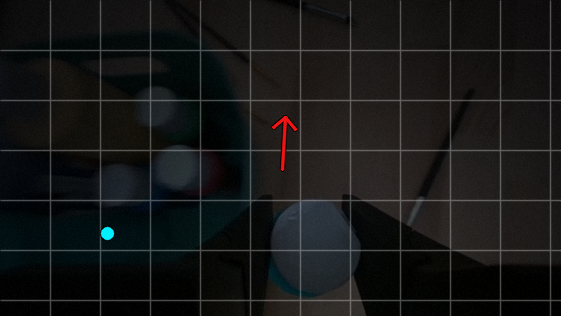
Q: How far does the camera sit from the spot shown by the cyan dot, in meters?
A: Its depth is about 0.202 meters.
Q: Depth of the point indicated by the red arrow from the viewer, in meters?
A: Estimated at 0.270 meters.
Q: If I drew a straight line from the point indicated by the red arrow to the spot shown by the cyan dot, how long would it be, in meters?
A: It comes to 0.172 meters.
